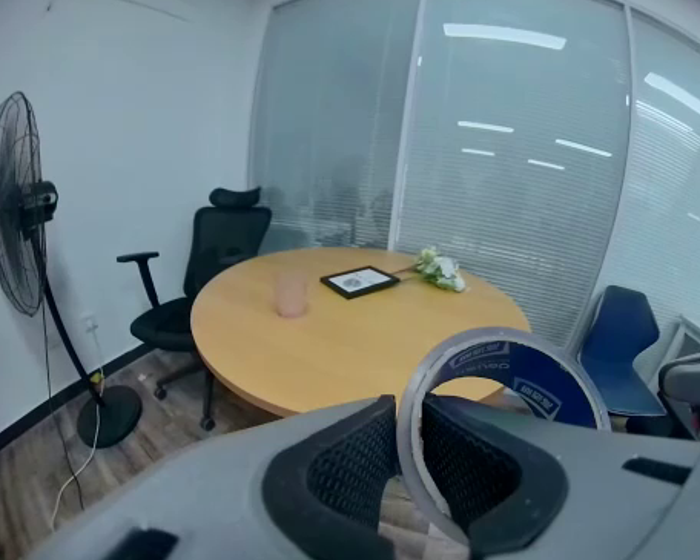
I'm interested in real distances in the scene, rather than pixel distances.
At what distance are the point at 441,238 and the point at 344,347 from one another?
843mm

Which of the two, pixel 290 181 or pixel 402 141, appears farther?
pixel 290 181

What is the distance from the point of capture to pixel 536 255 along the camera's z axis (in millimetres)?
864

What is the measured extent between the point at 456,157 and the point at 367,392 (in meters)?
1.047

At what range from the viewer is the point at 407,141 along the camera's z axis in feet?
3.266

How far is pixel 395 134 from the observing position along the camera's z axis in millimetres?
1023

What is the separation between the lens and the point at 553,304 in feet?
2.872

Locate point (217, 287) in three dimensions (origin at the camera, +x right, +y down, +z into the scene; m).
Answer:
(-0.386, 0.022, 0.654)

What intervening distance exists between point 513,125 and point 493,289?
0.759 m

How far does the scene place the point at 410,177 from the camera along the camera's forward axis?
1045 mm

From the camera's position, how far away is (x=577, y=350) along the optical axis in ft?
2.695

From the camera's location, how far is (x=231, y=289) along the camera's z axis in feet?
2.123

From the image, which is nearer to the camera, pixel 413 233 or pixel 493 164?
pixel 493 164

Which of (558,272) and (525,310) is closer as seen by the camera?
(558,272)

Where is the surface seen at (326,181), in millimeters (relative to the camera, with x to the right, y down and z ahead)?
(-146, -552, 1272)

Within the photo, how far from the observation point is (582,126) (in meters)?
0.589

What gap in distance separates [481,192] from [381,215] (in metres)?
0.510
